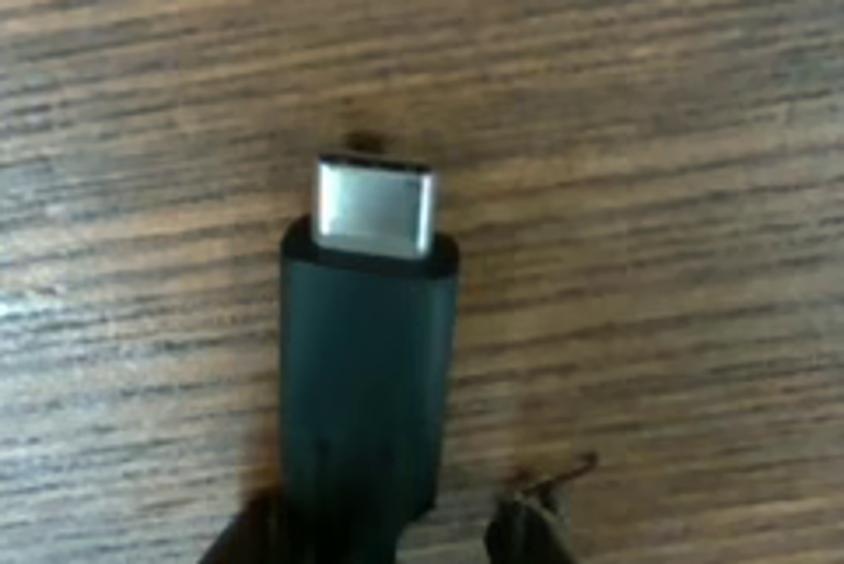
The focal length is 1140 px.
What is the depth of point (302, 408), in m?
0.085
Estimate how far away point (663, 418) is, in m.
0.090
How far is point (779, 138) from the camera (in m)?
0.079
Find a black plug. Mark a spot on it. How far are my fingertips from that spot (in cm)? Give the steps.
Where the fingertips would meet: at (388, 559), depth ≈ 9.5 cm
Black plug: at (369, 264), depth ≈ 7.9 cm
Ahead = object depth − fingertip depth = 7.9 − 9.5 = -1.6 cm
Right of the fingertips ≈ -0.1 cm
Down from the fingertips ≈ -2.6 cm
Straight-line distance = √(ahead² + right² + down²) = √((-1.6)² + (-0.1)² + (-2.6)²) = 3.1 cm
